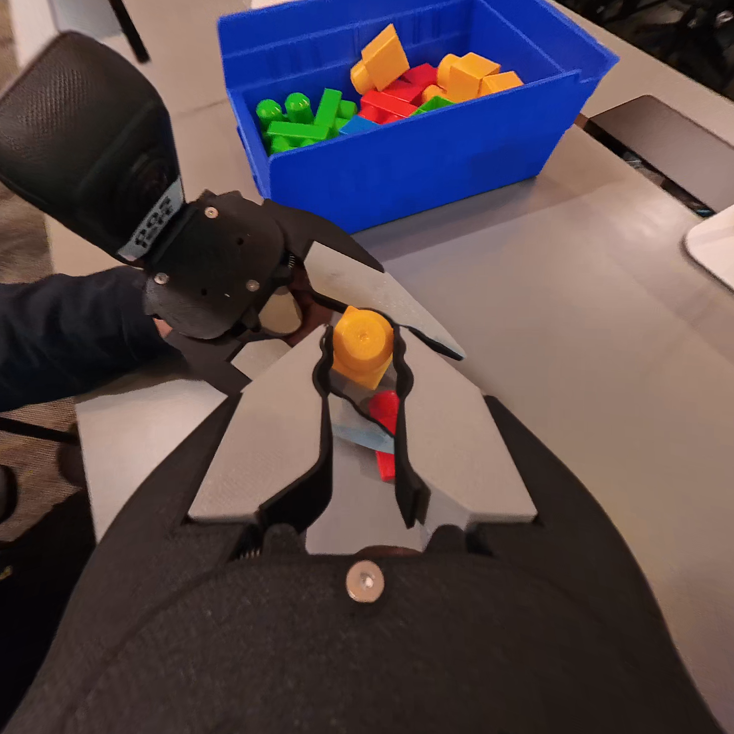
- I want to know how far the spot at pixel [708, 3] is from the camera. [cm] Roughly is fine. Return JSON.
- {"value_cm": 123}
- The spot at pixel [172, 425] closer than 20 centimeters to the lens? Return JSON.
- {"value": false}
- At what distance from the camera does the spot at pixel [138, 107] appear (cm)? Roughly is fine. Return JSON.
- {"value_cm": 8}
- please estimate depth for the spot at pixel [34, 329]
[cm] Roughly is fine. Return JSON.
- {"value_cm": 22}
